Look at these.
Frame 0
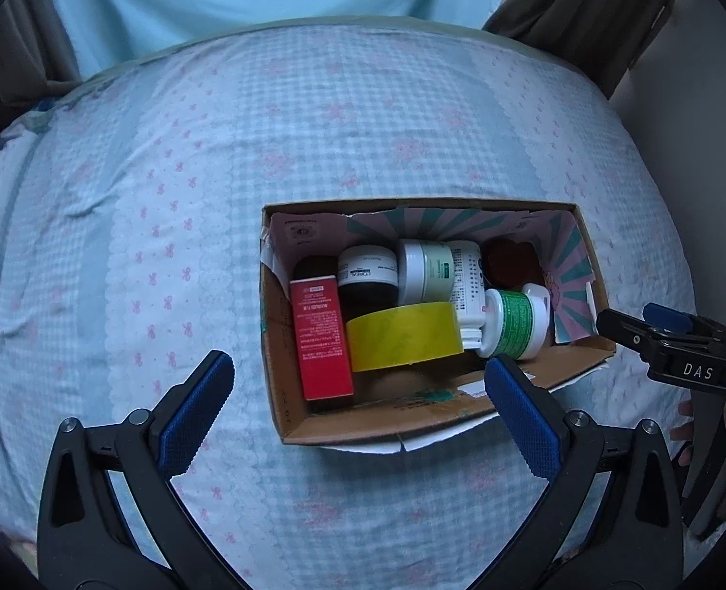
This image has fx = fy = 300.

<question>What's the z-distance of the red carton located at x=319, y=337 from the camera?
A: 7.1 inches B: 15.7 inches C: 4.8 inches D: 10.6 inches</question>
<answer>D: 10.6 inches</answer>
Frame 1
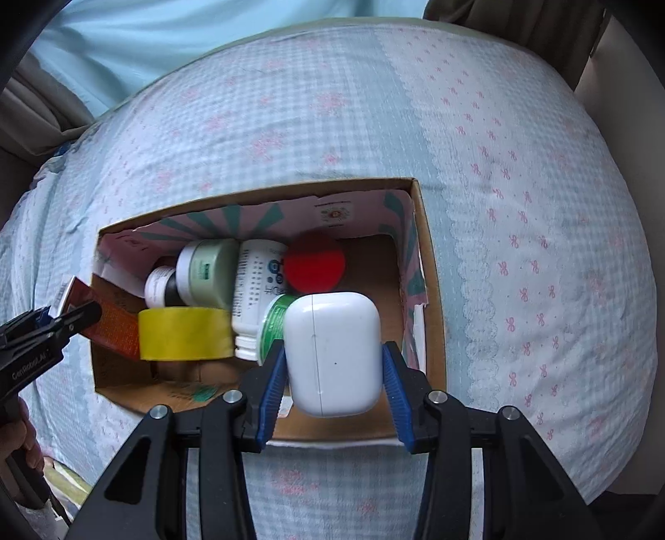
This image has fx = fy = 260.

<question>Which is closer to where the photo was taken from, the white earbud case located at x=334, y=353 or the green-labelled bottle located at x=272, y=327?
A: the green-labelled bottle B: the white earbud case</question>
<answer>B: the white earbud case</answer>
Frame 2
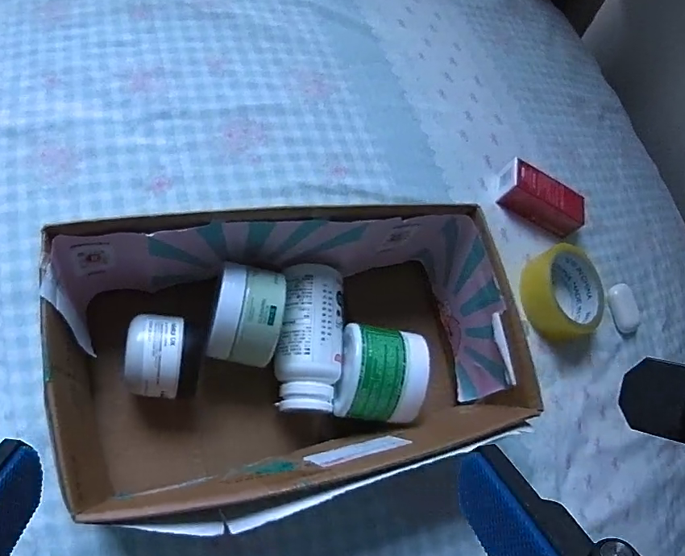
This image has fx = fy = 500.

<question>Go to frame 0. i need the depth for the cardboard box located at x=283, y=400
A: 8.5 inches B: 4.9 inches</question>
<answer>A: 8.5 inches</answer>
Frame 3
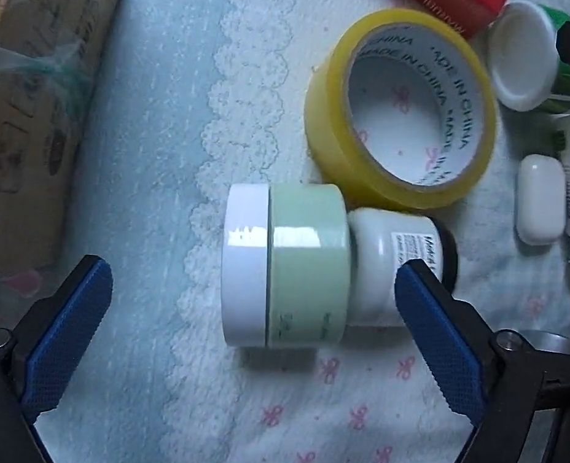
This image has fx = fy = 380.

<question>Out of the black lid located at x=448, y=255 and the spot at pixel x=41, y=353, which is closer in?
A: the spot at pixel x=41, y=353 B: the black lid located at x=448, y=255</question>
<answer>A: the spot at pixel x=41, y=353</answer>
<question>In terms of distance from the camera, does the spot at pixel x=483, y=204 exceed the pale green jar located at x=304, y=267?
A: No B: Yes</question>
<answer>B: Yes</answer>
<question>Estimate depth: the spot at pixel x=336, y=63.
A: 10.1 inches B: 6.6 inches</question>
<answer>B: 6.6 inches</answer>
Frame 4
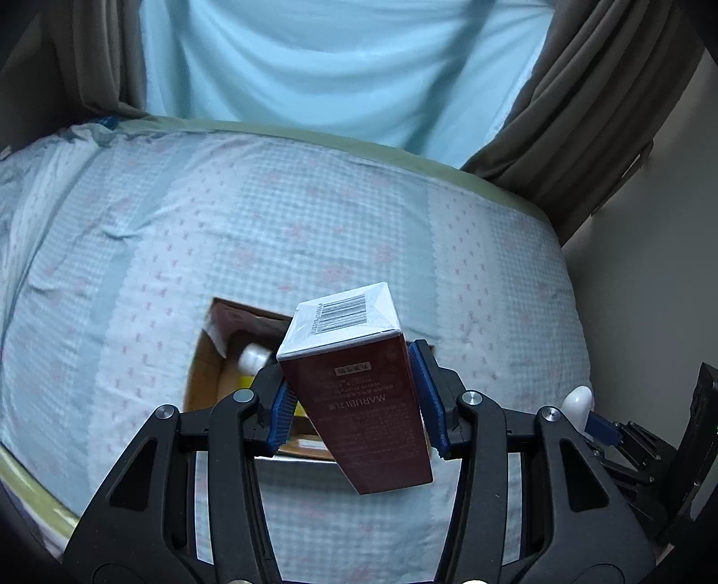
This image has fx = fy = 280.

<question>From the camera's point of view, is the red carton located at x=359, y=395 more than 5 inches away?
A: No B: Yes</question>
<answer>A: No</answer>
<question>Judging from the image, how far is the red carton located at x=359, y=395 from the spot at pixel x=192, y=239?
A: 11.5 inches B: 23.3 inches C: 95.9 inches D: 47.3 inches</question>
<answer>B: 23.3 inches</answer>
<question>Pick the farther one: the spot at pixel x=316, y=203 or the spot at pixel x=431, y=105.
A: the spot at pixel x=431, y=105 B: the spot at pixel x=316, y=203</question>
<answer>A: the spot at pixel x=431, y=105</answer>
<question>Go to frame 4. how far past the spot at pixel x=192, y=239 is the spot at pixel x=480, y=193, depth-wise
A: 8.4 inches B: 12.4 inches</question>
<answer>B: 12.4 inches</answer>
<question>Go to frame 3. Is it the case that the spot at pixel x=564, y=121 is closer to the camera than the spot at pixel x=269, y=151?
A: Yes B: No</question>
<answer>B: No</answer>
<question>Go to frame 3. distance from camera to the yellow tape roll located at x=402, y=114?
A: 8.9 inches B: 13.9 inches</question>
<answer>A: 8.9 inches</answer>
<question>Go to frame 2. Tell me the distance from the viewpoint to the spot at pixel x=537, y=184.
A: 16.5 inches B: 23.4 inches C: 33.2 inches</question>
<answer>B: 23.4 inches</answer>
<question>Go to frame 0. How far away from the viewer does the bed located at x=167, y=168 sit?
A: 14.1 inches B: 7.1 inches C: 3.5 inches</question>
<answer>A: 14.1 inches</answer>
